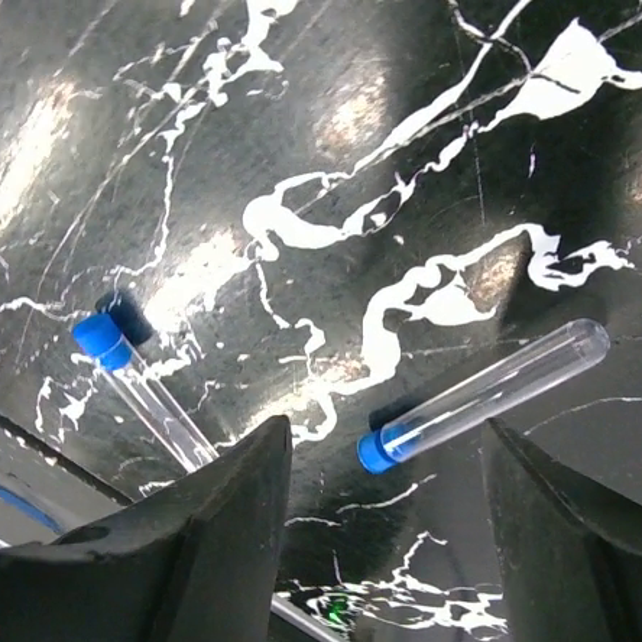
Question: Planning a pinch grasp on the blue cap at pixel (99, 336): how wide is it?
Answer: 12 mm.

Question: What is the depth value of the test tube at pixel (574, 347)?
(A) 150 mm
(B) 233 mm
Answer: (A) 150 mm

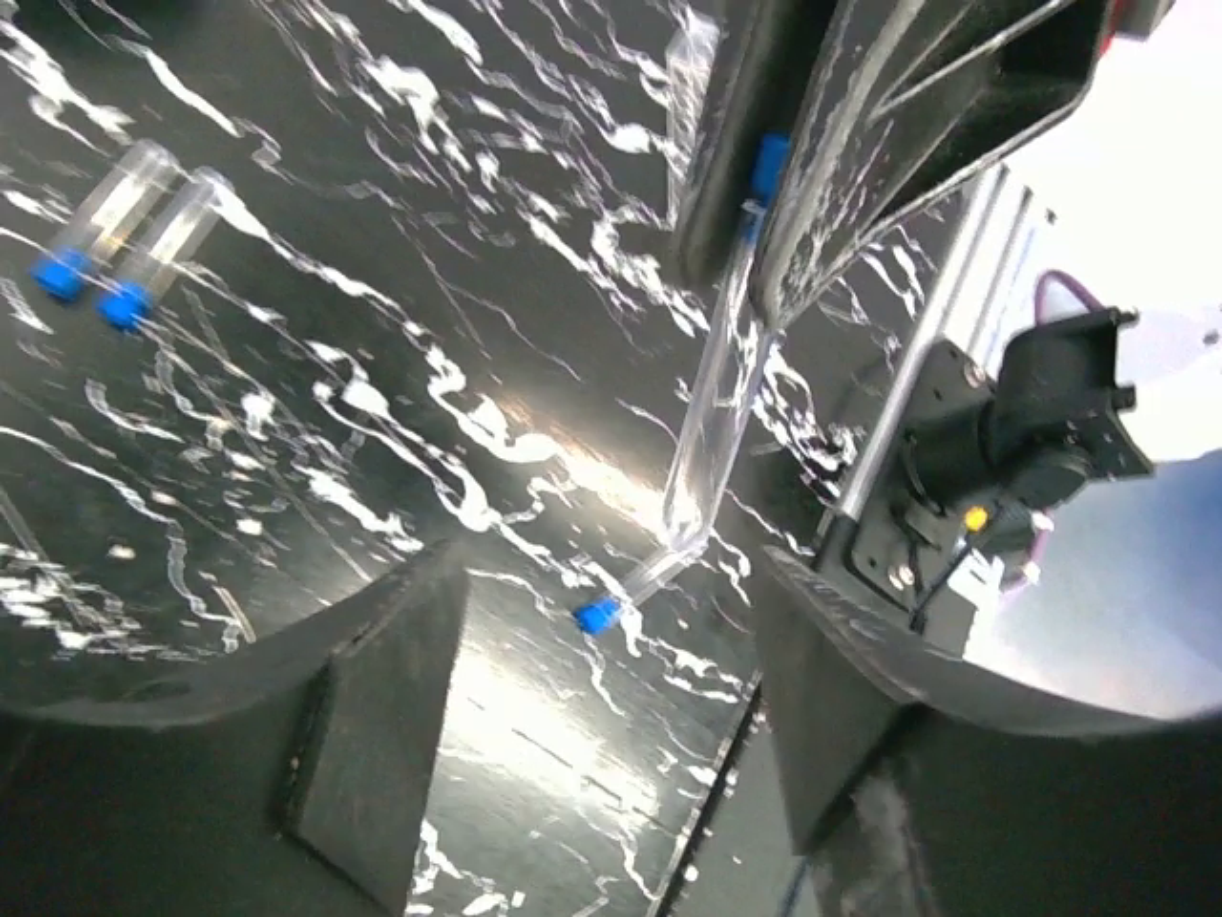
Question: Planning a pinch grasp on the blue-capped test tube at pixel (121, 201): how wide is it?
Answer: 24 mm.

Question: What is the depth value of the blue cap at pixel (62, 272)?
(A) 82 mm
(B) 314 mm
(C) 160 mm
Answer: (B) 314 mm

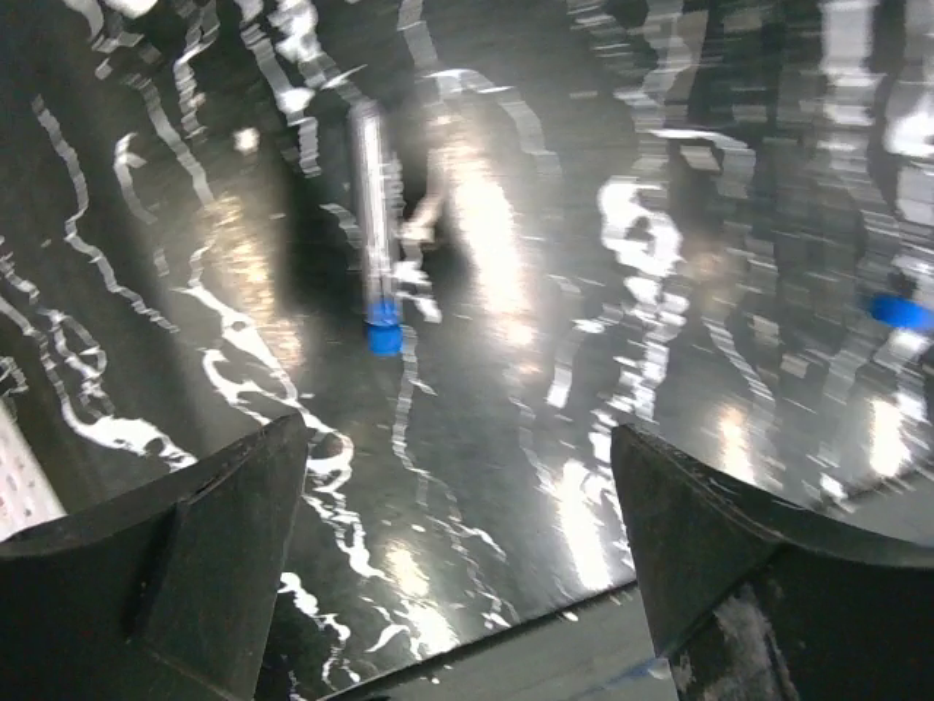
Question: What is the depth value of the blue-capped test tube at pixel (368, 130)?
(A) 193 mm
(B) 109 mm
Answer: (A) 193 mm

